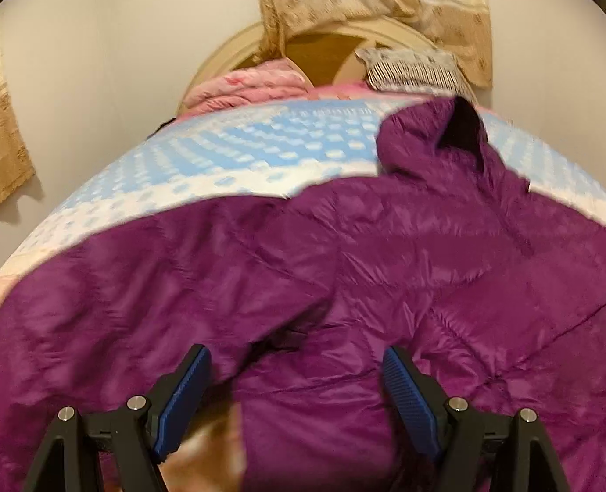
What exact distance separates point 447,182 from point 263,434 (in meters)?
0.279

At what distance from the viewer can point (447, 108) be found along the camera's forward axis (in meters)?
0.346

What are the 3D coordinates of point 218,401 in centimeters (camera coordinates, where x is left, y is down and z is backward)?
(4.5, 8.2, -12.3)

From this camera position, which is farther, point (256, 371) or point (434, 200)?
point (434, 200)

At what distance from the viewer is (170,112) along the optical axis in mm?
1588

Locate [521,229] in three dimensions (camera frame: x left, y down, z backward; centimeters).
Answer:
(-21.9, -2.4, -20.6)

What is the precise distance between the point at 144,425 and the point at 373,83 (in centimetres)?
146.4

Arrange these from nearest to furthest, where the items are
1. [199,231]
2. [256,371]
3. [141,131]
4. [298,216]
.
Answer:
[256,371] < [199,231] < [298,216] < [141,131]

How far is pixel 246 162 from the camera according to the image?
1.353 ft

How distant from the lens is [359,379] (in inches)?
4.62

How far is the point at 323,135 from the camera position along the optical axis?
0.501m

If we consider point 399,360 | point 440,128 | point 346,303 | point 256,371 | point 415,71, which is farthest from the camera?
point 415,71

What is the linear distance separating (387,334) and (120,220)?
379mm

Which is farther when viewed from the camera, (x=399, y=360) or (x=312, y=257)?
(x=312, y=257)

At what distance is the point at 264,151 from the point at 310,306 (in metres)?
0.377

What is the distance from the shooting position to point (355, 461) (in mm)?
84

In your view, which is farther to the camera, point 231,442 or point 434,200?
point 434,200

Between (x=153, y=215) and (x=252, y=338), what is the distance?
10.9 centimetres

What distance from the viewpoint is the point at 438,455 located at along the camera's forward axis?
4.9 centimetres

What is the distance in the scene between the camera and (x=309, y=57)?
1.314m

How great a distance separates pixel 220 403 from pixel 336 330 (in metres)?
0.076

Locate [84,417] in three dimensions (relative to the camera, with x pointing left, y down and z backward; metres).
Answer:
(0.071, 0.053, -0.052)

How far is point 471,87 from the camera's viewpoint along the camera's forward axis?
127.0 centimetres
